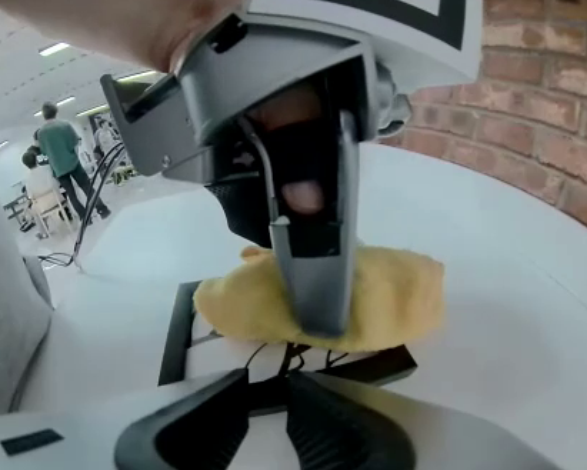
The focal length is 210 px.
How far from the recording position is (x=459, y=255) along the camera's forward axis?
0.786 feet

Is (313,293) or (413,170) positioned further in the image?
(413,170)

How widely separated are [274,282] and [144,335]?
0.387ft

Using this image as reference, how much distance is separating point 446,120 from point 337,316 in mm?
498

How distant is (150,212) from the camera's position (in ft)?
1.192

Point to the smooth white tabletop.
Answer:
(554,319)

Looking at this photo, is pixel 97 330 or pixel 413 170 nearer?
pixel 97 330

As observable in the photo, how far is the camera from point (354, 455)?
0.038 m

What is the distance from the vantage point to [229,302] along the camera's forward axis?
11.9cm

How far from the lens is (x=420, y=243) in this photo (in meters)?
0.259

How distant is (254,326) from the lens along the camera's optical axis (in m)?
0.117

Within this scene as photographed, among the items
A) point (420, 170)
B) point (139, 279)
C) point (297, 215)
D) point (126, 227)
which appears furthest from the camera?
point (420, 170)

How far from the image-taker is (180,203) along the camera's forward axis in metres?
0.392

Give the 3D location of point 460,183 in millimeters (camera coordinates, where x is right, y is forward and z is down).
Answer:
(288, 329, -94)

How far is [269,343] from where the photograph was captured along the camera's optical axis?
13.4 cm

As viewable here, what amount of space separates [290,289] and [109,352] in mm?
157

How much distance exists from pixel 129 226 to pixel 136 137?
0.972ft

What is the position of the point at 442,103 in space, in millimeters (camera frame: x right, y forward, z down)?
(314, 386, -281)
